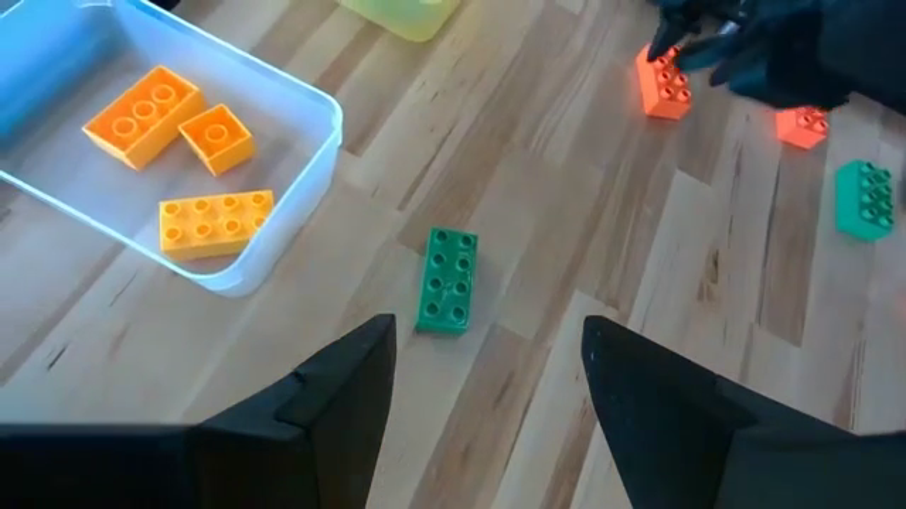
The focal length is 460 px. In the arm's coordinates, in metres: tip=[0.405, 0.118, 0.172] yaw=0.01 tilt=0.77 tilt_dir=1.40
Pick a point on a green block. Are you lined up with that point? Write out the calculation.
Green block: at (450, 248)
Where the gripper would land if lowered straight down: (422, 410)
Error right in the picture ≈ 0.013 m
Error up in the picture ≈ 0.098 m
Picture right, in the arm's axes = (cos(yaw), sin(yaw)) = (cos(0.01), sin(0.01)) = (1.000, 0.010)
Picture up, in the arm's axes = (-sin(yaw), cos(yaw)) = (-0.010, 1.000)
Move = error right × picture right + error up × picture up = 0.013 × (1.000, 0.010) + 0.098 × (-0.010, 1.000) = (0.012, 0.098) m
Goal = tip + move = (0.405, 0.118) + (0.012, 0.098) = (0.417, 0.216) m
Length of the move = √(0.012² + 0.098²) = 0.099 m
Lined up (within 0.02 m)? 0.099 ≥ 0.02, so no
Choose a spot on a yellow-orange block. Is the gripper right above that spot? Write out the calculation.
Yellow-orange block: at (133, 129)
Where the gripper would land if lowered straight down: (422, 410)
Error right in the picture ≈ -0.185 m
Error up in the picture ≈ 0.159 m
Picture right, in the arm's axes = (cos(yaw), sin(yaw)) = (cos(0.01), sin(0.01)) = (1.000, 0.010)
Picture up, in the arm's axes = (-sin(yaw), cos(yaw)) = (-0.010, 1.000)
Move = error right × picture right + error up × picture up = -0.185 × (1.000, 0.010) + 0.159 × (-0.010, 1.000) = (-0.187, 0.157) m
Goal = tip + move = (0.405, 0.118) + (-0.187, 0.157) = (0.218, 0.275) m
Length of the move = √((-0.187)² + 0.157²) = 0.244 m
Lined up (within 0.02 m)? 0.244 ≥ 0.02, so no
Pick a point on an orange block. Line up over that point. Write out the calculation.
Orange block: at (218, 136)
Where the gripper would land if lowered straight down: (422, 410)
Error right in the picture ≈ -0.139 m
Error up in the picture ≈ 0.164 m
Picture right, in the arm's axes = (cos(yaw), sin(yaw)) = (cos(0.01), sin(0.01)) = (1.000, 0.010)
Picture up, in the arm's axes = (-sin(yaw), cos(yaw)) = (-0.010, 1.000)
Move = error right × picture right + error up × picture up = -0.139 × (1.000, 0.010) + 0.164 × (-0.010, 1.000) = (-0.141, 0.163) m
Goal = tip + move = (0.405, 0.118) + (-0.141, 0.163) = (0.264, 0.281) m
Length of the move = √((-0.141)² + 0.163²) = 0.216 m
Already lined up (within 0.02 m)? 0.216 ≥ 0.02, so no
